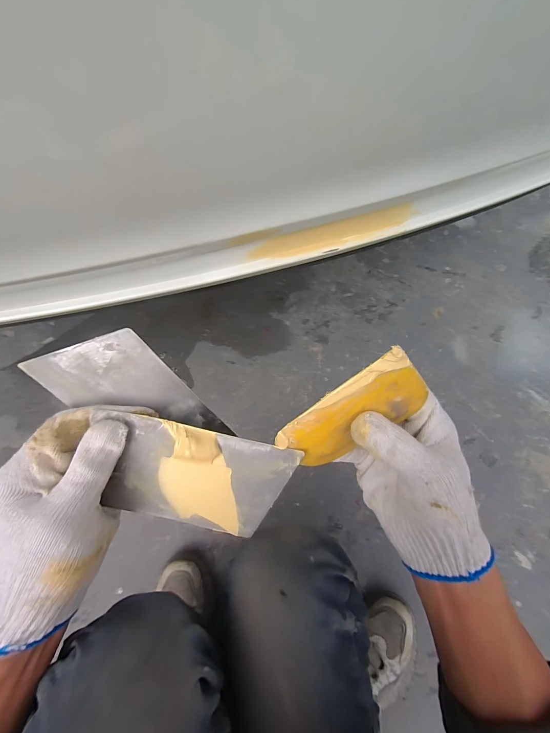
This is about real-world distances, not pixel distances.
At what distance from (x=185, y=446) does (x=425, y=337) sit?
23.53 inches

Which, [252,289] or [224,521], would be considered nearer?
[224,521]

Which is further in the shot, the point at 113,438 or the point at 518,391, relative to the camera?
the point at 518,391

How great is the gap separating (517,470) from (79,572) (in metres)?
0.74

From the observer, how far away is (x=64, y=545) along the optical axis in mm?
168

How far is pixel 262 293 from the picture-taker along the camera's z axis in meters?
0.69

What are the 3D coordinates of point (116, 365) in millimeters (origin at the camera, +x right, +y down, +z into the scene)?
(-110, 0, 202)

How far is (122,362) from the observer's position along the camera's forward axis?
0.664 ft

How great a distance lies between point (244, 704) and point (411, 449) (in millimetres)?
269

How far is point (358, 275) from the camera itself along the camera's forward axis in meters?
0.68

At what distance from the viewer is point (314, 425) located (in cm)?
18.8

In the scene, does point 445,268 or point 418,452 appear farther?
point 445,268

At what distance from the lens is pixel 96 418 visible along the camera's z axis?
7.79 inches

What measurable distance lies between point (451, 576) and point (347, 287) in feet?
1.90

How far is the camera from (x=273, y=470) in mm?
200

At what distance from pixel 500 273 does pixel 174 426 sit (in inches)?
31.28

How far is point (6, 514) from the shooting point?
16.9cm

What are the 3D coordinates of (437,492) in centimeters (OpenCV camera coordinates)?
(9.9, 7.7, 17.9)

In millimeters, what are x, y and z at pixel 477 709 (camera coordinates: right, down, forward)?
(147, 251, 215)

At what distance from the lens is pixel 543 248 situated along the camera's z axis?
676 millimetres

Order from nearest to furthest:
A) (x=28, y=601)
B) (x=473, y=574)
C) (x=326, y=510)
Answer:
(x=28, y=601), (x=473, y=574), (x=326, y=510)

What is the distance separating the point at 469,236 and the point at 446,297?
0.17 metres

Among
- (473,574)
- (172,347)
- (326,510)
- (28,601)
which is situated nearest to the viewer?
(28,601)
